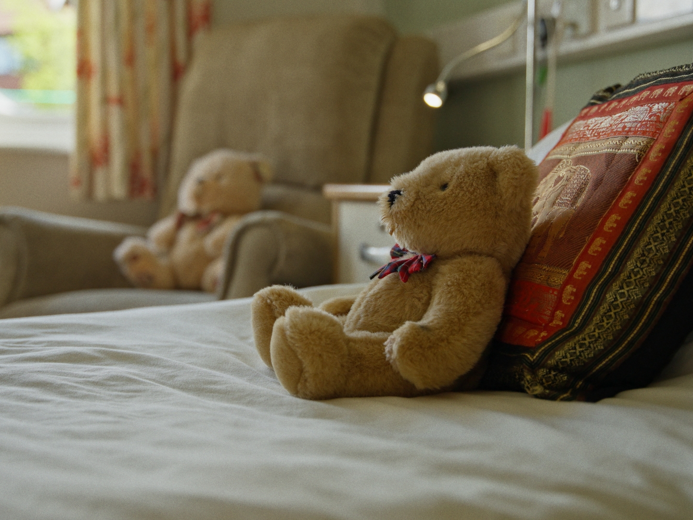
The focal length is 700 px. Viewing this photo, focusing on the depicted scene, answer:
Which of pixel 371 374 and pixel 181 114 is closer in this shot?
pixel 371 374

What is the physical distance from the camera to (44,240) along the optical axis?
6.35 ft

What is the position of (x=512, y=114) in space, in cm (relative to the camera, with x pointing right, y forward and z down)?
(48, 207, -42)

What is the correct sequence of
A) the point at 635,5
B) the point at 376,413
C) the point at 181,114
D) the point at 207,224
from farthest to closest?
the point at 181,114 > the point at 207,224 > the point at 635,5 > the point at 376,413

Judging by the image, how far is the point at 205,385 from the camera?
2.44ft

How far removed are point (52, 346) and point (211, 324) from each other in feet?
0.76

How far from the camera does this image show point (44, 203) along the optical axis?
2.65 metres

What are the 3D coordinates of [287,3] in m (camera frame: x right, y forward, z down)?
(-0.24, 2.84, -1.04)

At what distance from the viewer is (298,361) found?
693mm

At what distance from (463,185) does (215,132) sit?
179 centimetres

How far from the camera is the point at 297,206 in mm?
2204

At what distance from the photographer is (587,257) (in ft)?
2.36

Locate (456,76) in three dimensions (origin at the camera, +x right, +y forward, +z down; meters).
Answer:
(0.35, 2.27, -0.59)

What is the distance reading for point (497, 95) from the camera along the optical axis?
7.04 ft

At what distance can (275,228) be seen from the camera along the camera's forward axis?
1.71m

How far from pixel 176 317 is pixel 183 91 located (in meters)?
1.65

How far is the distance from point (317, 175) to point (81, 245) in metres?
0.74

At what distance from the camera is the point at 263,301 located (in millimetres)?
800

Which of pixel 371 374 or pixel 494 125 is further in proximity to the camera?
pixel 494 125

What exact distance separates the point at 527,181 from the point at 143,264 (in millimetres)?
1513

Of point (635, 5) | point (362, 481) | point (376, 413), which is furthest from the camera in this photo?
point (635, 5)

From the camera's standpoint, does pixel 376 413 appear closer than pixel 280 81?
Yes

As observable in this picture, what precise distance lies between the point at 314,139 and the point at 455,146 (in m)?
0.49
